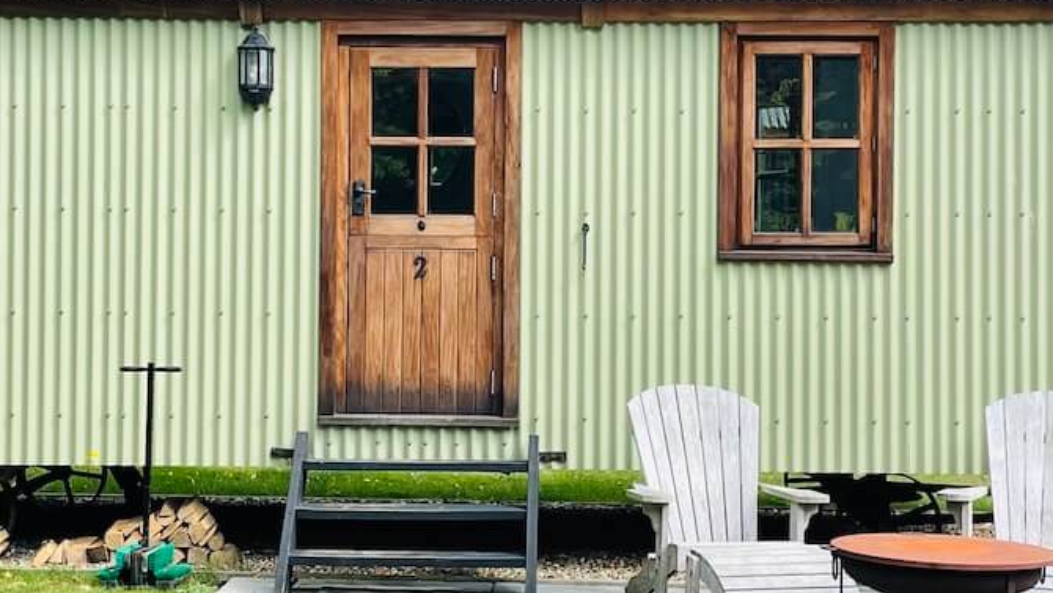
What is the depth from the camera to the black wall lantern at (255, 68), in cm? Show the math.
Edge pixels: (255, 27), (255, 110)
Physical span across the line of sight ≈ 36.3 cm
Span in the image = 110 - 27 = 83 px
Focal length ≈ 1680 px
Distance = focal length * physical span / span in the image = 1680 * 36.3 / 83 = 734.7 cm
